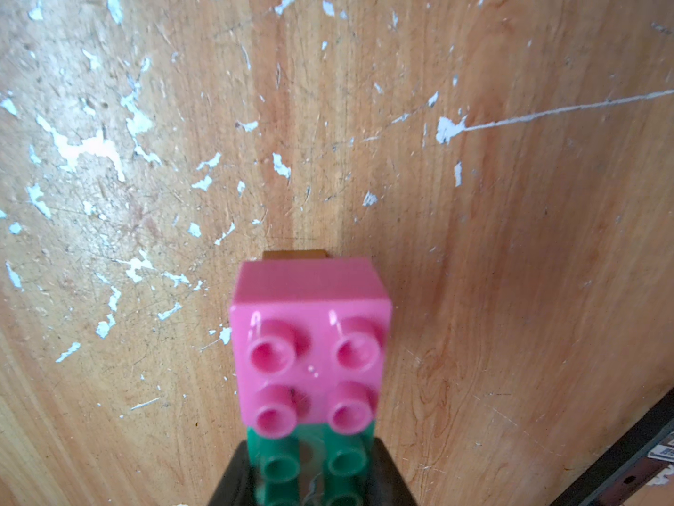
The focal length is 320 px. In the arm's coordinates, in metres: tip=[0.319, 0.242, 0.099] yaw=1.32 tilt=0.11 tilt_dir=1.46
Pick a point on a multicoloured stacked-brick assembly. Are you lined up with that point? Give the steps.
Multicoloured stacked-brick assembly: pixel (308, 342)
Going straight down, the gripper lands at: (312, 456)
Error right in the picture ≈ -0.003 m
Error up in the picture ≈ 0.048 m
Picture right, in the arm's axes = (cos(yaw), sin(yaw)) = (cos(1.32), sin(1.32)) = (0.248, 0.969)
Picture up, in the arm's axes = (-sin(yaw), cos(yaw)) = (-0.969, 0.248)
Move = error right · picture right + error up · picture up = -0.003 · (0.248, 0.969) + 0.048 · (-0.969, 0.248) = (-0.047, 0.009) m
New position = tip + move = (0.319, 0.242) + (-0.047, 0.009) = (0.272, 0.251) m
Length of the move = √((-0.047)² + 0.009²) = 0.048 m
Lined up (within 0.02 m)? 0.048 ≥ 0.02, so no
